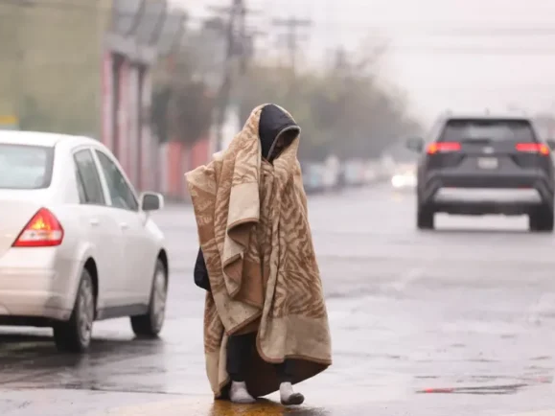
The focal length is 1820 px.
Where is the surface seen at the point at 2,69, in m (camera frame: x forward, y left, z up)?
(63.09, 9.52, 4.80)

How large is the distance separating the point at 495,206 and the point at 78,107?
37.0 meters

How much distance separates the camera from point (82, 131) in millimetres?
64265

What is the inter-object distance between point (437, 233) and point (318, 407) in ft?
69.7

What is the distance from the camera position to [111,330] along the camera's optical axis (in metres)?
14.3

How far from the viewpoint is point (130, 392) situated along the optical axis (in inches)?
389

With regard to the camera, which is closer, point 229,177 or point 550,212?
point 229,177

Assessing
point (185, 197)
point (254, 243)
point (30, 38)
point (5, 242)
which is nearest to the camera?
point (254, 243)

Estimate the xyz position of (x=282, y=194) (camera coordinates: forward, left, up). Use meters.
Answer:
(9.12, -0.02, 0.07)

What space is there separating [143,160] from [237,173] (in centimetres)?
6803

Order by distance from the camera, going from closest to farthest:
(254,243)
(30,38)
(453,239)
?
1. (254,243)
2. (453,239)
3. (30,38)

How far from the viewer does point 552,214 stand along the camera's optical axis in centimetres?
3025

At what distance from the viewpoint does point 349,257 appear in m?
24.1

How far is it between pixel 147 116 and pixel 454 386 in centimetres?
6617

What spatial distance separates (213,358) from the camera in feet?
30.6

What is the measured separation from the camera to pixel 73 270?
11835 millimetres

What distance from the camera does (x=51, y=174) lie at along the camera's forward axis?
39.5ft

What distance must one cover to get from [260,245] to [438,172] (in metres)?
19.9

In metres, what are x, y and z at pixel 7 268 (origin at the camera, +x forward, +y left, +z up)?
(11.50, 1.71, -0.38)

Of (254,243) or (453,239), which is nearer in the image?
(254,243)

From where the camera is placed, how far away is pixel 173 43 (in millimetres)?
79345

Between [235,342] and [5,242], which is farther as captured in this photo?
[5,242]

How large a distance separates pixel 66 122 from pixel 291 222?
55809mm
